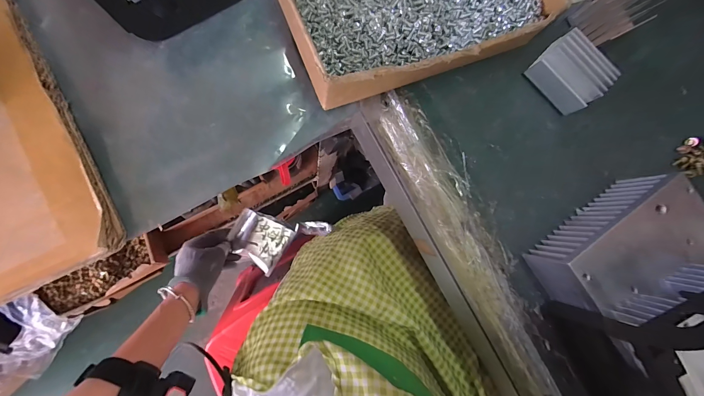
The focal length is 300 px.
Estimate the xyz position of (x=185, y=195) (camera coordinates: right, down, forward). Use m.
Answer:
(-0.128, -0.002, 0.229)

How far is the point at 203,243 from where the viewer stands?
0.445 metres

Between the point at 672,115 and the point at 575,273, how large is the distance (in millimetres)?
233

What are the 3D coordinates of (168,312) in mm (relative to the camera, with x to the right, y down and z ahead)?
(-214, 133, 346)

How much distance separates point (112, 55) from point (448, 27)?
0.893 feet

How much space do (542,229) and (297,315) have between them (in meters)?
0.262

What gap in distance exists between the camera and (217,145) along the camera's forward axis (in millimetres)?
236

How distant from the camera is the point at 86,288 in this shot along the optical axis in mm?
530

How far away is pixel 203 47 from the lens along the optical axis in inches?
9.55

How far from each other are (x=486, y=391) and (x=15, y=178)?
0.490 m

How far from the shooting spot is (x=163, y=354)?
0.335 meters

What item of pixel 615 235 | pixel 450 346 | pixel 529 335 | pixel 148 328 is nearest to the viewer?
pixel 615 235

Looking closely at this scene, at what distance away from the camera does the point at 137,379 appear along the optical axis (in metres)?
0.294

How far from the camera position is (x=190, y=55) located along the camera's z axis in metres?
0.241

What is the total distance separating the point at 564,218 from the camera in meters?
0.268

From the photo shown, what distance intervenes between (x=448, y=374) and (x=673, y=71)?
0.399 metres

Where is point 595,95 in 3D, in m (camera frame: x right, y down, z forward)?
(0.204, -0.086, 0.248)

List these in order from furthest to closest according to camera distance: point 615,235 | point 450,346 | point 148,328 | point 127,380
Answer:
point 450,346 > point 148,328 > point 127,380 > point 615,235

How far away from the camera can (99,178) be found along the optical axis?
0.730 ft

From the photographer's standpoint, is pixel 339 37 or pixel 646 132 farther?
pixel 646 132

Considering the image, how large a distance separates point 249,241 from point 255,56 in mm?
306

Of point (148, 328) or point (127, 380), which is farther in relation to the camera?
point (148, 328)
